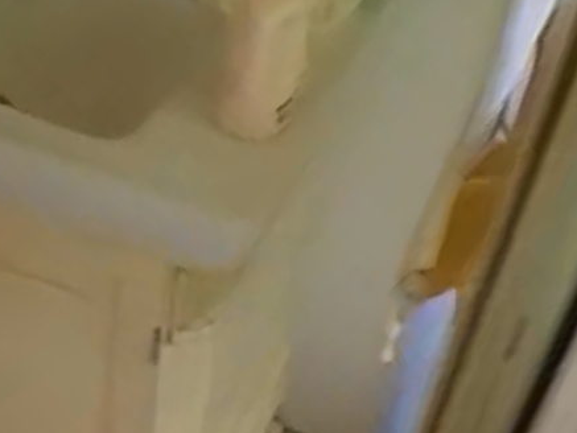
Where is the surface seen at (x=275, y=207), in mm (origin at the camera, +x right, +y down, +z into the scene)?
(-17, -10, 1196)

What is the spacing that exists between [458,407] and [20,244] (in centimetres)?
78.9

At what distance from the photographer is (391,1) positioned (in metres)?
1.19

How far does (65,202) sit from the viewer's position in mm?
1155

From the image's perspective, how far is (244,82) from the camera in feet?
3.24

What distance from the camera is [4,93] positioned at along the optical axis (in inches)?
53.37

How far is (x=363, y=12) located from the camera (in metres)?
1.19

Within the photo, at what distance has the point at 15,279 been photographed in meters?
1.21

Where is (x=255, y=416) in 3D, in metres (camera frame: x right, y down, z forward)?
(-0.051, 0.294, 1.533)

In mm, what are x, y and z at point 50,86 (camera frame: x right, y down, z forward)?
(-321, -176, 1366)

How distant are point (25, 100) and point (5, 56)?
0.07m

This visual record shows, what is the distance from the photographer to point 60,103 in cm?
137.4

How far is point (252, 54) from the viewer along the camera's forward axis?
97.4cm

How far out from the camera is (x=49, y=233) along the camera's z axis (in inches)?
46.30

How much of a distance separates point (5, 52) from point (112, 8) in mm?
154

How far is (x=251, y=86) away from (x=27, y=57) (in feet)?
1.58
